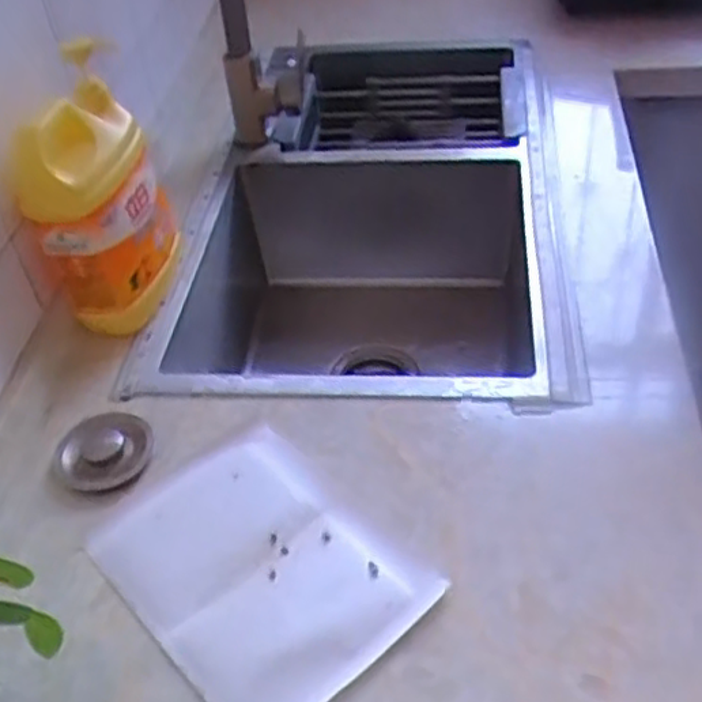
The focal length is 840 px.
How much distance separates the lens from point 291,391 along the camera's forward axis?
0.789m

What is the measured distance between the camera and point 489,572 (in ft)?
2.093

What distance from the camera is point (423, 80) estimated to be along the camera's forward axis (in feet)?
4.203

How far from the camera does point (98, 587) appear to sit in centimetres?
64.6

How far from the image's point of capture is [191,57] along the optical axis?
1261mm

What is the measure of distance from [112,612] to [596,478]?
0.396 metres

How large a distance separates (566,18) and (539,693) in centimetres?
150.2

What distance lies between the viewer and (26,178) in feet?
2.372

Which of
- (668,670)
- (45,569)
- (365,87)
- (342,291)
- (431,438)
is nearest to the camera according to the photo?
(668,670)

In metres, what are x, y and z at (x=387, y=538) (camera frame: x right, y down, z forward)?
(0.028, 0.147, 0.658)

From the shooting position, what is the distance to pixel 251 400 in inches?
31.19

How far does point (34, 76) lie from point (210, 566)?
1.562ft

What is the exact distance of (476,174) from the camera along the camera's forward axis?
45.29 inches

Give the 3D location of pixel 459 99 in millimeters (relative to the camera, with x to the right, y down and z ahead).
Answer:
(164, -380, 1273)

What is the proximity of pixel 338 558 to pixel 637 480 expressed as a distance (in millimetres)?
254

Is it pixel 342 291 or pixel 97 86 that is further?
pixel 342 291

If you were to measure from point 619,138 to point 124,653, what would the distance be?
1.090m

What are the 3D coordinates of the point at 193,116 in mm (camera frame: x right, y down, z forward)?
(-215, -321, 1161)

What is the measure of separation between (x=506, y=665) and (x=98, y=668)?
29.0 centimetres

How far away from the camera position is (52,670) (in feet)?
1.991

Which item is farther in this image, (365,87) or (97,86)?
(365,87)

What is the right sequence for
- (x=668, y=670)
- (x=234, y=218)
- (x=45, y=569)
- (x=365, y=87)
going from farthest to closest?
(x=365, y=87), (x=234, y=218), (x=45, y=569), (x=668, y=670)

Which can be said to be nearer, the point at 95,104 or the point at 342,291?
the point at 95,104
